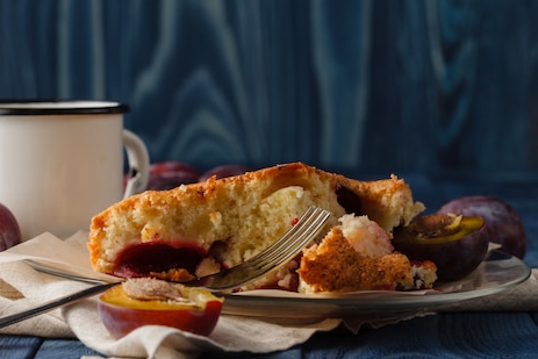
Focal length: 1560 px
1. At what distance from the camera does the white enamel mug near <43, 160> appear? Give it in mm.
732 mm
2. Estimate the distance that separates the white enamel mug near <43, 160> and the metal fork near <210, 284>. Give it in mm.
146 mm
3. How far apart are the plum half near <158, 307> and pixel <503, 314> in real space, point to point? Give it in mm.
158 mm
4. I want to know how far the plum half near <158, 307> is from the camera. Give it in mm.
568 mm
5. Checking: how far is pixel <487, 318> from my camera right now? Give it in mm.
633 mm
